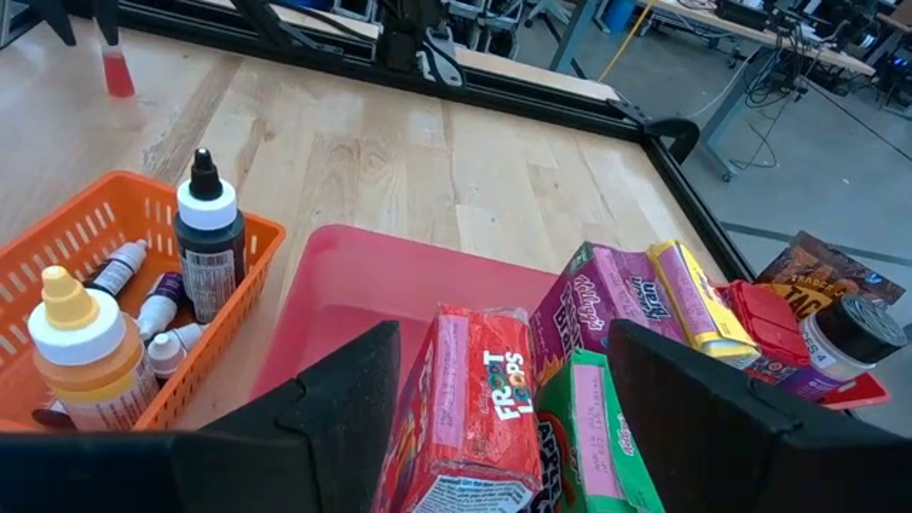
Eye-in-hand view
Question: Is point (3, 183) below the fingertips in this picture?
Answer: No

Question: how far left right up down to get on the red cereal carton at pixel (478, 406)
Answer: Left by 0.004 metres and down by 0.054 metres

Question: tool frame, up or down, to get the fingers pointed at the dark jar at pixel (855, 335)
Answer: Down

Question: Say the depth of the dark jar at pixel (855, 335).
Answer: ~0.298 metres

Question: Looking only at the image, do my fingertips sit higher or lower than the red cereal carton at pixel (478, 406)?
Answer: Higher

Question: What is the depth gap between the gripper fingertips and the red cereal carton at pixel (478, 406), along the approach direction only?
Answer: ~0.042 metres

